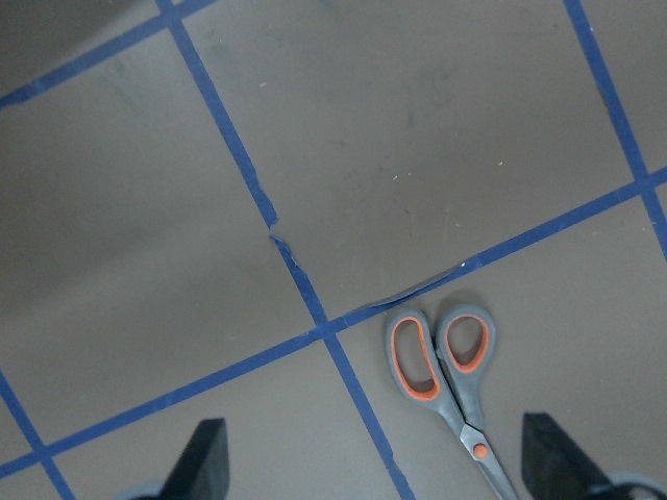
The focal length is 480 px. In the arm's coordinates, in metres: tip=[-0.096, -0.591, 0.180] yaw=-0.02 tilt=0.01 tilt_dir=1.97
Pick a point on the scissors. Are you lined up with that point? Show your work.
Scissors: pixel (450, 393)
Going straight down, the gripper lands at: (355, 309)
Error right in the image ≈ 0.066 m
Error up in the image ≈ -0.062 m
Image right, in the arm's axes = (cos(yaw), sin(yaw)) = (cos(-0.02), sin(-0.02)) = (1.000, -0.020)
Image up, in the arm's axes = (-sin(yaw), cos(yaw)) = (0.020, 1.000)
Move = error right × image right + error up × image up = 0.066 × (1.000, -0.020) + (-0.062) × (0.020, 1.000) = (0.065, -0.063) m
Goal = tip + move = (-0.096, -0.591) + (0.065, -0.063) = (-0.031, -0.654) m
Distance to move = √(0.065² + (-0.063)²) = 0.091 m
Lined up (within 0.02 m)? 0.091 ≥ 0.02, so no
